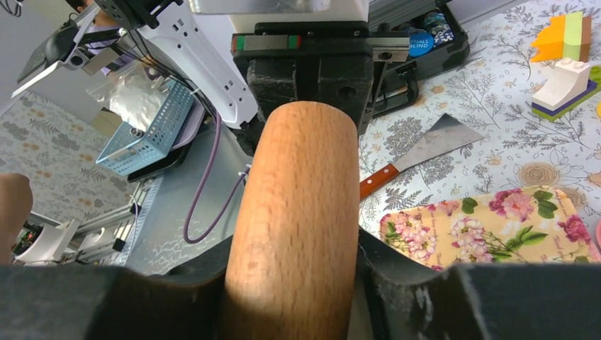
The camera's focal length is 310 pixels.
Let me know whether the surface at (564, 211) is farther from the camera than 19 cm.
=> yes
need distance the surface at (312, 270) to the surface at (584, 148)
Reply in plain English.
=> Close to 45.7 cm.
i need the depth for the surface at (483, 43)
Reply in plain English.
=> 55.9 cm, roughly.
